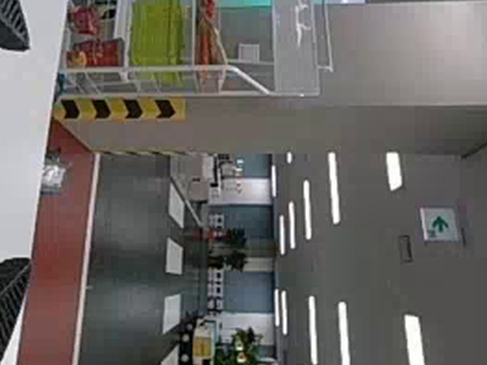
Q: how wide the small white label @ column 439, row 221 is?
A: In reality, the small white label @ column 439, row 221 is 23.0 cm wide.
